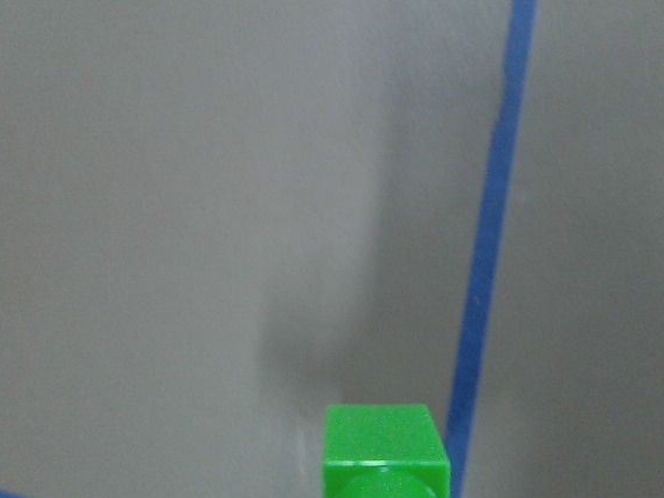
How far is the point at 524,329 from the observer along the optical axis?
0.731 ft

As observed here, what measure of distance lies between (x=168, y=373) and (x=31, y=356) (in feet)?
0.22

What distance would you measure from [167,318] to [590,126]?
20.0cm

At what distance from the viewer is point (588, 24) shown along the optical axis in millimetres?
232

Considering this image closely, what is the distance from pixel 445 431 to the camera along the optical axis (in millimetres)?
222

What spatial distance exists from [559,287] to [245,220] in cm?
13.7

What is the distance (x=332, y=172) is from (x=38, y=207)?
140 millimetres

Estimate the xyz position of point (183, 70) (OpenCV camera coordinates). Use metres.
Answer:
(-0.070, -0.084, 0.254)

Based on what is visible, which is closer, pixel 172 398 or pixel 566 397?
pixel 566 397

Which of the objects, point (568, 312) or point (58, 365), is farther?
point (58, 365)

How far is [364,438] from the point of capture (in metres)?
0.15

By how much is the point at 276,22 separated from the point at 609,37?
5.76 inches

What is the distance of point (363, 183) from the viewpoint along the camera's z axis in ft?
0.78

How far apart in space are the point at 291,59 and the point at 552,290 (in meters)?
0.15

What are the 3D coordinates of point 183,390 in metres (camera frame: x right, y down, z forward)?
(-0.065, 0.062, 0.239)

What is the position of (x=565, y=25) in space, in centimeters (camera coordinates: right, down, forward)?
(10.1, -9.7, 23.3)

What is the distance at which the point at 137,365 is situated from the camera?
24.2cm

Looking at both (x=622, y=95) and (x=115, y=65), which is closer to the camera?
(x=622, y=95)

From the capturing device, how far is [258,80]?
0.25 m

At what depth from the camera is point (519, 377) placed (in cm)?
22.1

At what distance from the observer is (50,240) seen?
25.4cm
